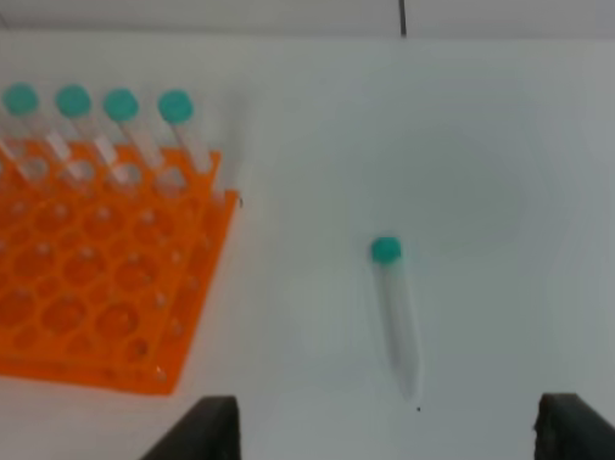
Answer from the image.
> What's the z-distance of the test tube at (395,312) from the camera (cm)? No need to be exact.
49
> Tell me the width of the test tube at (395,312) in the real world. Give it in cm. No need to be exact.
2
